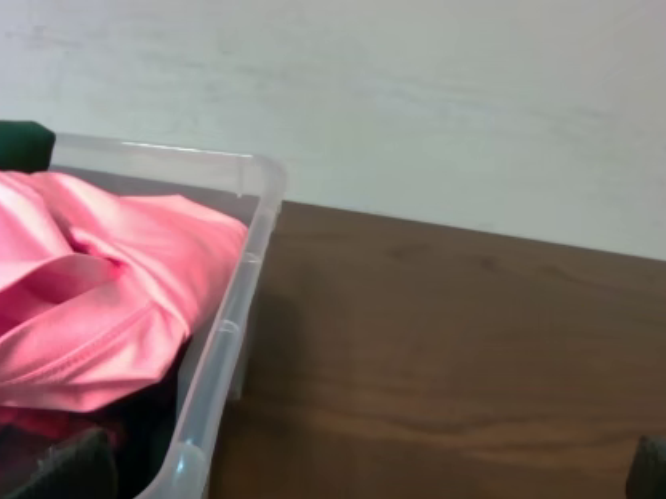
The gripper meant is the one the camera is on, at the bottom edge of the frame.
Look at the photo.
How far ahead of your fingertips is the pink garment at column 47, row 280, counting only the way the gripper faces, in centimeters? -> The pink garment at column 47, row 280 is 8.5 cm ahead.
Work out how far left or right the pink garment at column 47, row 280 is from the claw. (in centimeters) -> I'd say 10.9 cm to the left.
